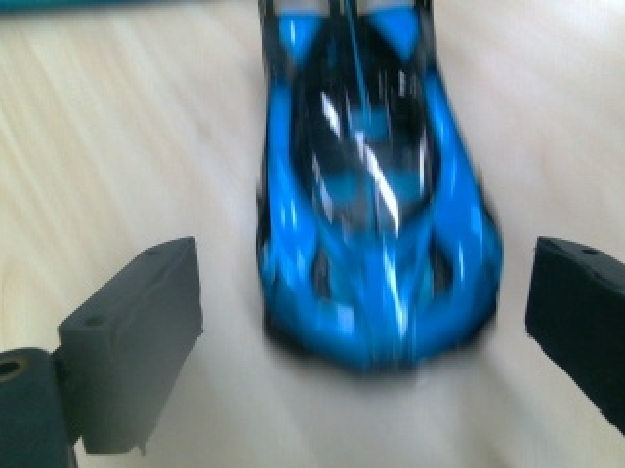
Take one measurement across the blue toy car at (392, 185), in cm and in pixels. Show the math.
Actual size ≈ 6.2 cm
Opposite edges: (262, 185), (475, 185)
Size in pixels = 475 - 262 = 213 px
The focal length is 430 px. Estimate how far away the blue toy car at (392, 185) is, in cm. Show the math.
Distance = focal length × actual size / size in pixels = 430 × 6.2 / 213 = 12.5 cm
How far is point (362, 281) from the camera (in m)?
0.114
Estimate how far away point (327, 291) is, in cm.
11.3
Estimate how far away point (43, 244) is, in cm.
14.9
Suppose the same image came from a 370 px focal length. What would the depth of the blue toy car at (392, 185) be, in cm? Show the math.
Distance = focal length × actual size / size in pixels = 370 × 6.2 / 213 = 10.8 cm
